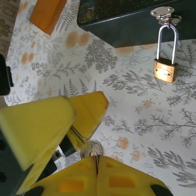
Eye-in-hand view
What distance separates the dark painted box at pixel (128, 21) from the camera? Roughly is fine. -> 20 cm
What distance separates the surface at (122, 134) from the camera? Roughly is fine. -> 27 cm
What distance separates the tiny brass-gold padlock at pixel (164, 68) from the camera? Roughly is fine. -> 22 cm
What distance separates the surface at (37, 92) from the camera? Roughly is fine. -> 44 cm
What distance separates the surface at (181, 64) from the camera? Roughly is fine. -> 23 cm
What distance separates the surface at (166, 114) from the camera? Roughly is fine. -> 23 cm
